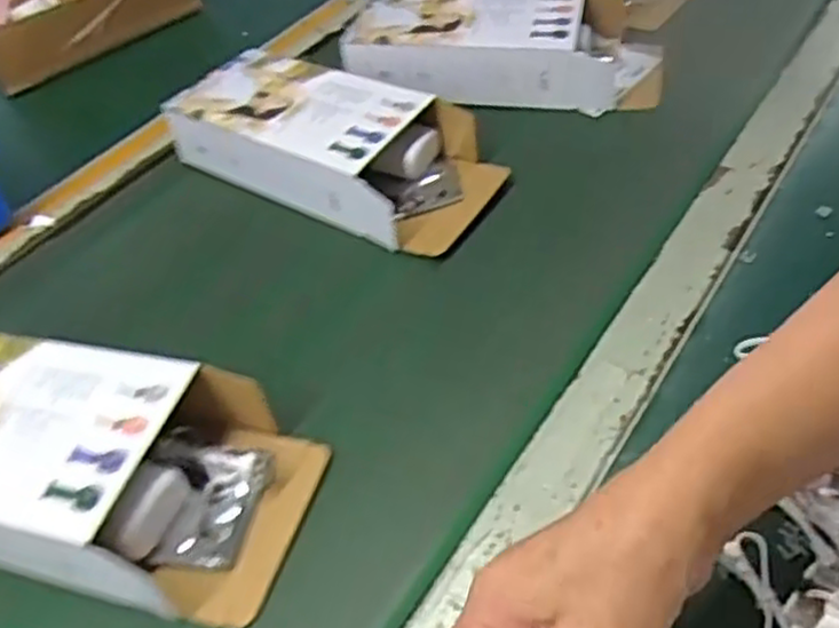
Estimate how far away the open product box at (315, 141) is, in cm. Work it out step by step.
Edges: (194, 85), (487, 206)
Physical size ≈ 23.7 cm
Size in the image = sqrt((487 - 194)^2 + (206 - 85)^2) = 317 px
Focal length ≈ 810 px
Depth = focal length * physical size / size in the image = 810 * 23.7 / 317 = 60.6 cm
